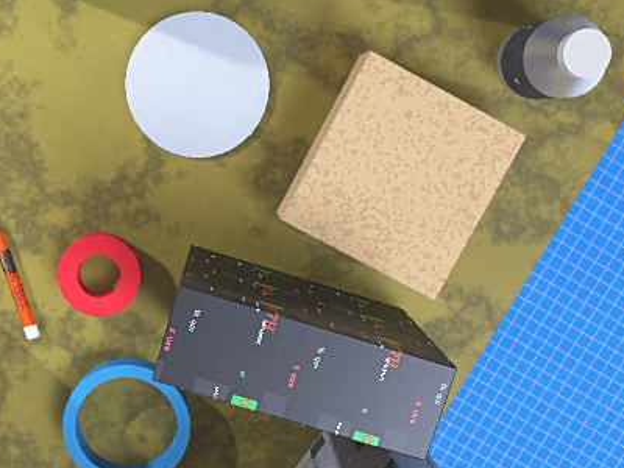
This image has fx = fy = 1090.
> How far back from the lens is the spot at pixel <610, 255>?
64.5 inches
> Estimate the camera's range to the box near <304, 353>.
24.6 inches
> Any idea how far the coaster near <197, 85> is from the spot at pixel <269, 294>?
7.5 inches
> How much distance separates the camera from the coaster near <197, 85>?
31.3 inches
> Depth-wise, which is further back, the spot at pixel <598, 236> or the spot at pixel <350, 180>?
the spot at pixel <598, 236>
